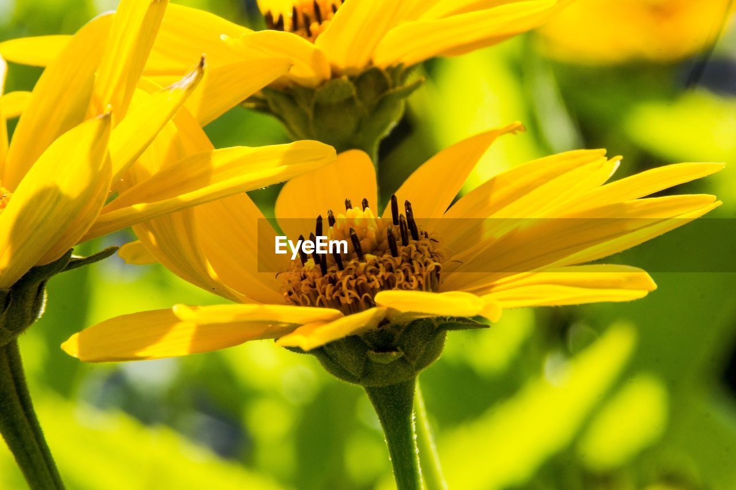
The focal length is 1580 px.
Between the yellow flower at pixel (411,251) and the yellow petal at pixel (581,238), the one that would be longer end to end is the yellow flower.
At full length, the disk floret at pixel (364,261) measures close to 0.7 inches.
